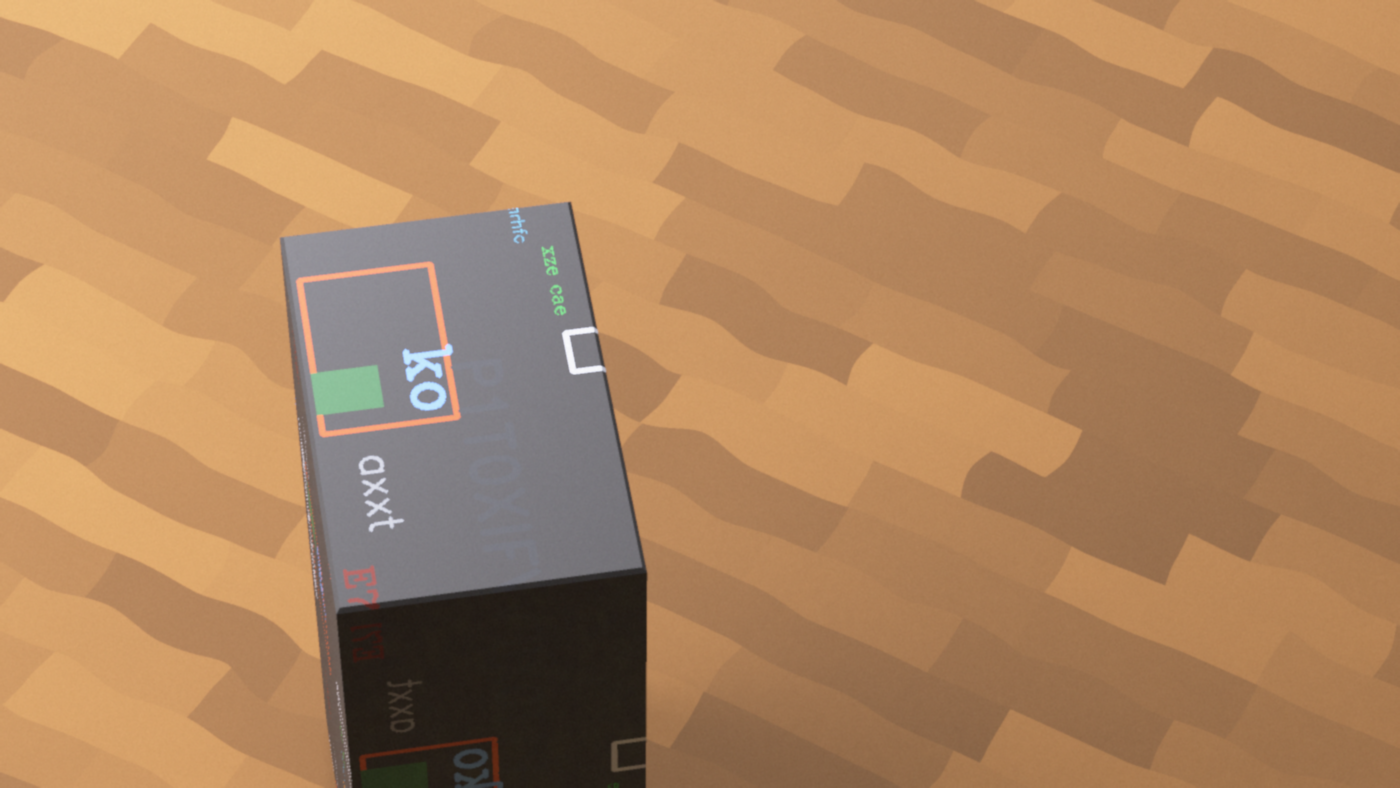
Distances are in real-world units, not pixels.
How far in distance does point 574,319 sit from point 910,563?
19.6 centimetres

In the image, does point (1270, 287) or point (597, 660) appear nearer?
point (597, 660)

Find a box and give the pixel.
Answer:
[466, 506]

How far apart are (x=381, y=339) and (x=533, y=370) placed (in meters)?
0.030

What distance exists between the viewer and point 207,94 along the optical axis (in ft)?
3.598

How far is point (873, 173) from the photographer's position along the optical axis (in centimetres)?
108.3

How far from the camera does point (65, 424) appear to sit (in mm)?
1032

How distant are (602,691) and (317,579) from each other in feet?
0.305

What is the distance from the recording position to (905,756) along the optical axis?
97.7 cm

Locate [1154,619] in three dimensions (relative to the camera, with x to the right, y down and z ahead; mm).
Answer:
(104, 52, 1001)

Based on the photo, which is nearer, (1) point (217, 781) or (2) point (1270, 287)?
(1) point (217, 781)

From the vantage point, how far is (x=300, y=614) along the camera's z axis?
99.9 centimetres

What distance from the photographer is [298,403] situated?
0.868 m

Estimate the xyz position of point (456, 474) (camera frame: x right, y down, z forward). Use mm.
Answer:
(-45, 15, 813)

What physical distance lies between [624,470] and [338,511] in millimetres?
54

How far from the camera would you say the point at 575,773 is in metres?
0.849

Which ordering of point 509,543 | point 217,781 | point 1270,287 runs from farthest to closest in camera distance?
1. point 1270,287
2. point 217,781
3. point 509,543

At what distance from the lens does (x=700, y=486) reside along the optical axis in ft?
3.357
